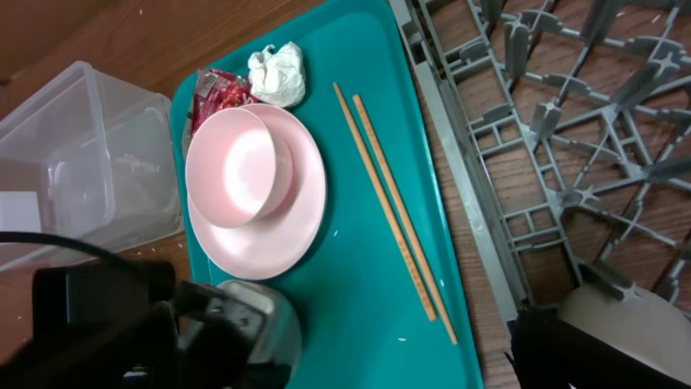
the spot at <212, 315>-to-spot at <438, 189> depth gap - 8.5 centimetres
depth to the spot at <379, 96> - 33.8 centimetres
camera depth of the spot at <460, 102> - 29.2 centimetres
the spot at <35, 283> camera depth - 52.7 centimetres
the spot at <287, 332> depth from viewpoint - 33.3 centimetres
range the spot at <35, 283> to the spot at <212, 315> - 49.9 centimetres
distance from camera to the spot at <630, 162> - 24.9 centimetres
